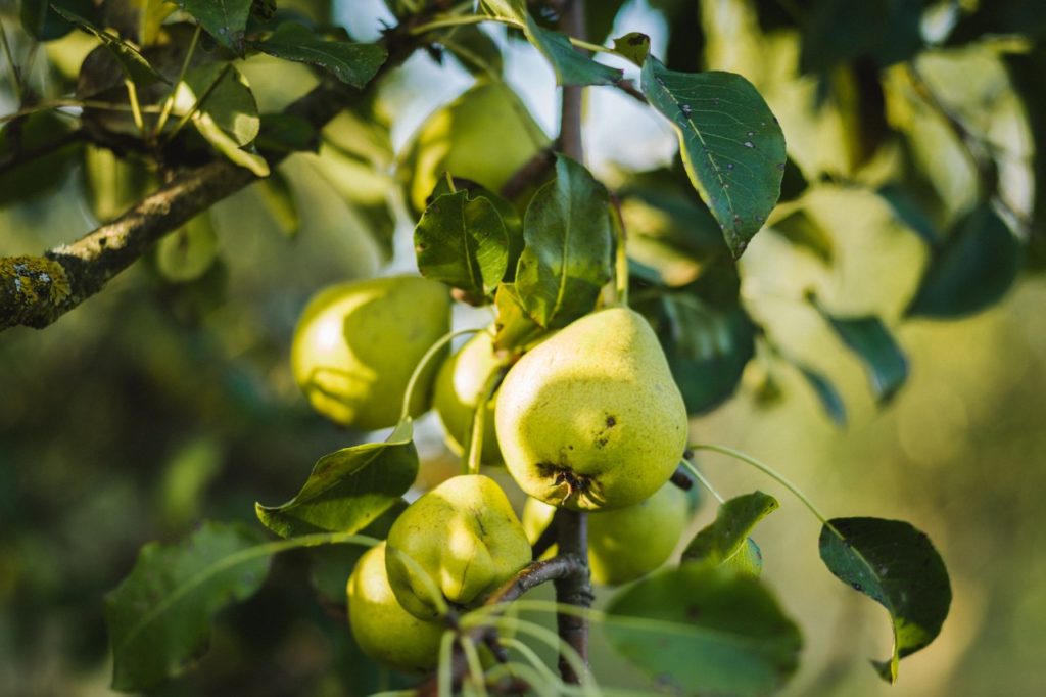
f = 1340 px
Input: Which is at less depth: the green leaf at pixel column 704, row 631 or the leaf at pixel column 723, row 143? Tell me briefly.
Output: The green leaf is nearer.
Input: camera distance: the spot at column 373, row 344 less than the large ripe pear at pixel column 592, row 415? Reply YES or NO.
Output: NO
Input: Checking: how far is the spot at column 596, row 203 from my camera right now (cm)? Roughly is fine. Tell me briefly.
Output: 48 centimeters, roughly.
Input: Is the gap between the camera and the spot at column 363, row 342 smaller than 100 centimeters? Reply YES or NO.
Output: YES
Input: Estimate the camera's range to the spot at column 179, row 54. Use cm. Roughly is fine. Tell me briefly.
Output: 55 centimeters, roughly.
Input: Quick check: how far is the green leaf at pixel column 704, row 631 from the leaf at pixel column 723, row 143 (cm)? Roughly is fine. Tell me briefly.
Output: About 17 centimeters.
Input: Estimate the real-world distance between the spot at column 179, row 54 and the large ripe pear at pixel column 592, row 415. Use cm. Roughly is fine. Tell me briefly.
Output: The distance is about 24 centimeters.
